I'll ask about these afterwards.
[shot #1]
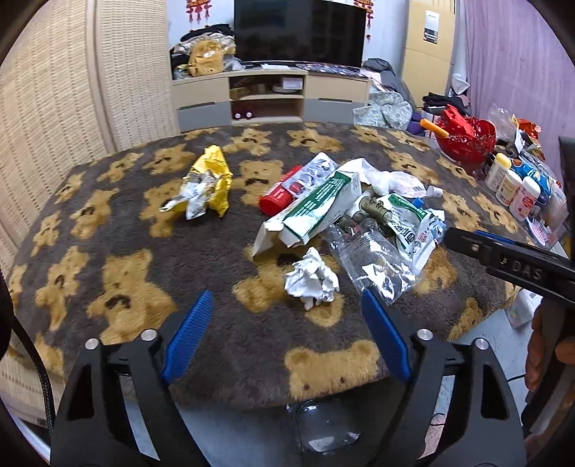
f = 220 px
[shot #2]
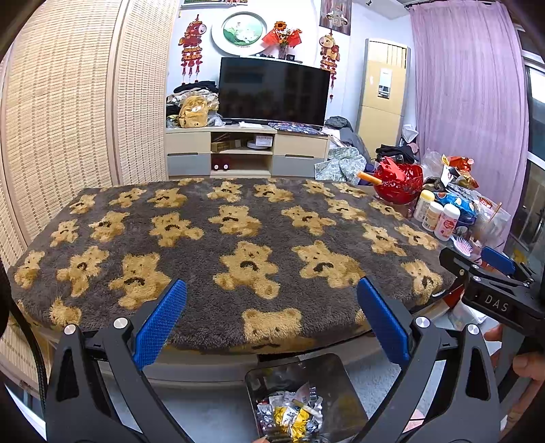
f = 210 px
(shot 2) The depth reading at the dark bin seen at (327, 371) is 32 cm.
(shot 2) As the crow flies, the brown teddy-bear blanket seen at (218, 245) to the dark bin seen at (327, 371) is 33 cm.
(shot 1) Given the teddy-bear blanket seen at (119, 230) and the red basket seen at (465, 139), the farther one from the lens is the red basket.
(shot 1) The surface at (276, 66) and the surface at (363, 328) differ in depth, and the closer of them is the surface at (363, 328).
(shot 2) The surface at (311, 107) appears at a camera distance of 189 cm.
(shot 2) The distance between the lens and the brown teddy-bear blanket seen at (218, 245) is 38 cm.
